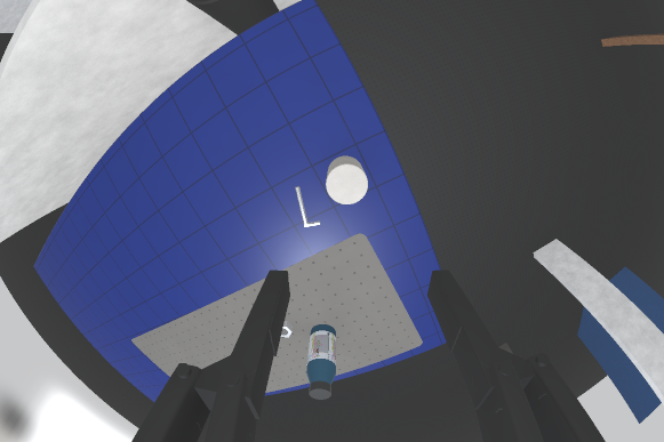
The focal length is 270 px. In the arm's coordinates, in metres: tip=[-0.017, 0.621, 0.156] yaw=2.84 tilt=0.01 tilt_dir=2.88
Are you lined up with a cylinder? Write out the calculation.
Cylinder: at (346, 181)
Where the gripper would land: (347, 185)
Offset right in the image ~ -0.001 m
Offset up in the image ~ 0.005 m
Image right, in the arm's axes = (cos(yaw), sin(yaw)) = (cos(2.84), sin(2.84)) = (-0.955, 0.297)
Image up, in the arm's axes = (-sin(yaw), cos(yaw)) = (-0.297, -0.955)
Move = offset right * image right + offset up * image up = -0.001 * (-0.955, 0.297) + 0.005 * (-0.297, -0.955) = (-0.001, -0.005) m
New position = tip + move = (-0.017, 0.621) + (-0.001, -0.005) = (-0.018, 0.616) m
Length of the move = sqrt((-0.001)**2 + (-0.005)**2) = 0.005 m
Lined up (within 0.02 m)? 0.005 < 0.02, so yes
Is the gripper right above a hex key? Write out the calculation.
Hex key: at (303, 210)
Where the gripper would land: (347, 185)
Offset right in the image ~ -0.051 m
Offset up in the image ~ -0.045 m
Image right, in the arm's axes = (cos(yaw), sin(yaw)) = (cos(2.84), sin(2.84)) = (-0.955, 0.297)
Image up, in the arm's axes = (-sin(yaw), cos(yaw)) = (-0.297, -0.955)
Move = offset right * image right + offset up * image up = -0.051 * (-0.955, 0.297) + (-0.045) * (-0.297, -0.955) = (0.062, 0.028) m
New position = tip + move = (-0.017, 0.621) + (0.062, 0.028) = (0.045, 0.649) m
Length of the move = sqrt(0.062**2 + 0.028**2) = 0.068 m
Lined up (within 0.02 m)? 0.068 >= 0.02, so no
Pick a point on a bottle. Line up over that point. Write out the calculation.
Bottle: at (321, 361)
Where the gripper would land: (347, 185)
Offset right in the image ~ -0.031 m
Offset up in the image ~ -0.240 m
Image right, in the arm's axes = (cos(yaw), sin(yaw)) = (cos(2.84), sin(2.84)) = (-0.955, 0.297)
Image up, in the arm's axes = (-sin(yaw), cos(yaw)) = (-0.297, -0.955)
Move = offset right * image right + offset up * image up = -0.031 * (-0.955, 0.297) + (-0.240) * (-0.297, -0.955) = (0.101, 0.220) m
New position = tip + move = (-0.017, 0.621) + (0.101, 0.220) = (0.084, 0.841) m
Length of the move = sqrt(0.101**2 + 0.220**2) = 0.242 m
Lined up before the move (within 0.02 m)? 0.242 >= 0.02, so no
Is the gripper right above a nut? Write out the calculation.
Nut: at (288, 329)
Where the gripper would land: (347, 185)
Offset right in the image ~ -0.086 m
Offset up in the image ~ -0.241 m
Image right, in the arm's axes = (cos(yaw), sin(yaw)) = (cos(2.84), sin(2.84)) = (-0.955, 0.297)
Image up, in the arm's axes = (-sin(yaw), cos(yaw)) = (-0.297, -0.955)
Move = offset right * image right + offset up * image up = -0.086 * (-0.955, 0.297) + (-0.241) * (-0.297, -0.955) = (0.154, 0.205) m
New position = tip + move = (-0.017, 0.621) + (0.154, 0.205) = (0.137, 0.826) m
Length of the move = sqrt(0.154**2 + 0.205**2) = 0.256 m
Lined up (within 0.02 m)? 0.256 >= 0.02, so no
